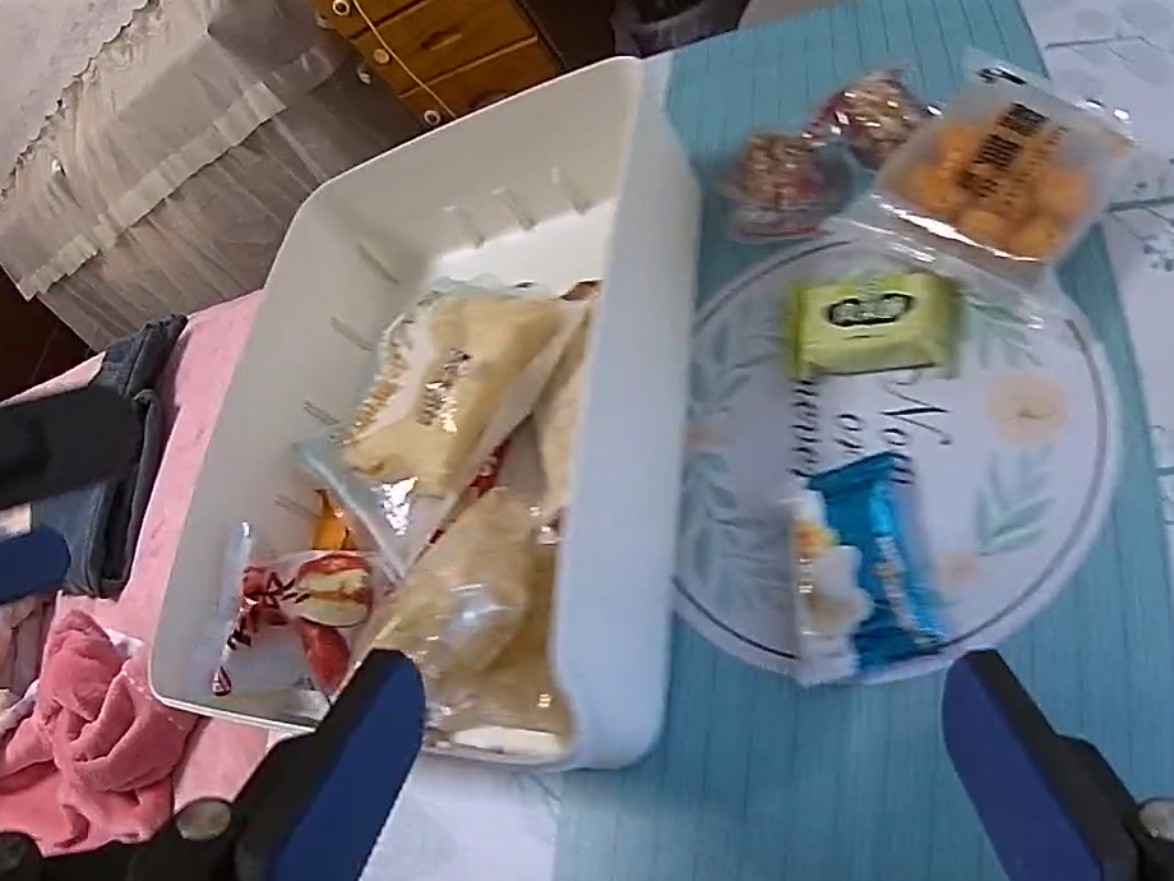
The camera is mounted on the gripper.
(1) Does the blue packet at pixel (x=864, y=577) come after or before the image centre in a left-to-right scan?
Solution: after
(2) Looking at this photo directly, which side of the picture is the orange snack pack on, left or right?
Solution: right
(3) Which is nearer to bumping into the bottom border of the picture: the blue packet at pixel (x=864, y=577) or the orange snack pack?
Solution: the blue packet
